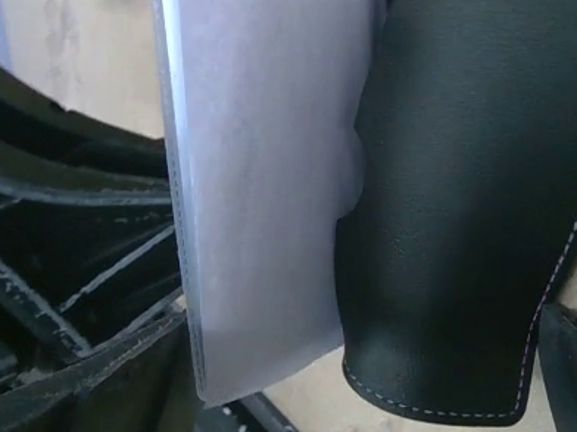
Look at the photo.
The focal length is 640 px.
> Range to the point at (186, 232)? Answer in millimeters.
131 millimeters
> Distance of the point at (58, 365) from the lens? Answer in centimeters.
22.4 centimeters
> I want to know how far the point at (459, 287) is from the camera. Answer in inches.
5.6 inches
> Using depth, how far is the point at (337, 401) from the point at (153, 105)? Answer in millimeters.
185 millimeters
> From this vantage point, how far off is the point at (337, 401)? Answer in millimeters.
254 millimeters
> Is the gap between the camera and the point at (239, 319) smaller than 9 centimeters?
no
